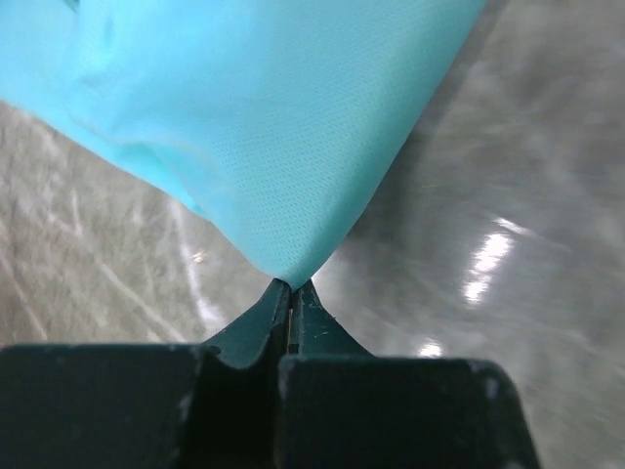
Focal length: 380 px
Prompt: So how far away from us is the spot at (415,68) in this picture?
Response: About 14.3 cm.

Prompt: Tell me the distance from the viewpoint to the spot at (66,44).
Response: About 19.6 cm.

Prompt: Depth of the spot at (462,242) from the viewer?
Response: About 17.1 cm.

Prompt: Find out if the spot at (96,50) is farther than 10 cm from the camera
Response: Yes.

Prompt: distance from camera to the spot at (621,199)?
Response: About 15.1 cm.

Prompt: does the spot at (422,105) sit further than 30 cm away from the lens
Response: No.

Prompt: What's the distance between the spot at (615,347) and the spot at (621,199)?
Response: About 6.4 cm.

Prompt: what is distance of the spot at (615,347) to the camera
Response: About 16.3 cm.

